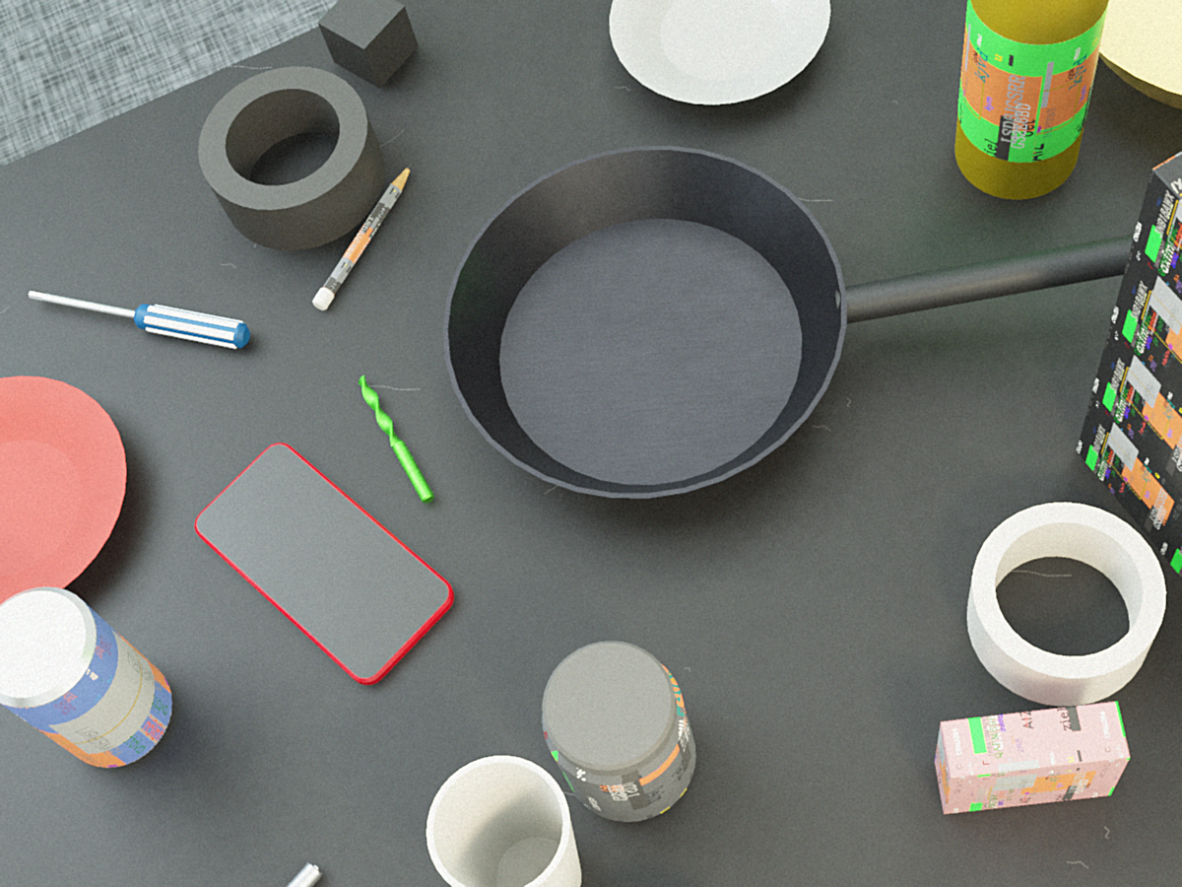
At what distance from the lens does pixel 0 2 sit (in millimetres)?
2113

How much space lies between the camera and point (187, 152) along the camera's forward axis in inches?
46.55

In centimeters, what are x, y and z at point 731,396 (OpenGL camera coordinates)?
(8.4, 2.8, -104.1)

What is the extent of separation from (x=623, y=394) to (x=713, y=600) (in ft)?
0.47

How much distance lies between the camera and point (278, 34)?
6.667ft

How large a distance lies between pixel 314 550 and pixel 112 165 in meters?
0.34

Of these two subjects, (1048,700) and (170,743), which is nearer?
(1048,700)

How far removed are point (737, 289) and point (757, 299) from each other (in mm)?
15

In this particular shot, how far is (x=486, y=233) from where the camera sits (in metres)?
1.07

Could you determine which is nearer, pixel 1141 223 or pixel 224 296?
pixel 1141 223

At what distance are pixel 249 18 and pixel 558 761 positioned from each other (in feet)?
4.59

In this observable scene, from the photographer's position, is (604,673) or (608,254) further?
(608,254)

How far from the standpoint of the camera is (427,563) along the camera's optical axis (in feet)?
3.36

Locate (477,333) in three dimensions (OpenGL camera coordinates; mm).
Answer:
(-70, 67, -1062)

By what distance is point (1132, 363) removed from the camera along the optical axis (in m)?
0.87

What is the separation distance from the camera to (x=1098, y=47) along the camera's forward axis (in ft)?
3.22

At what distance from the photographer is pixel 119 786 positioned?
989mm
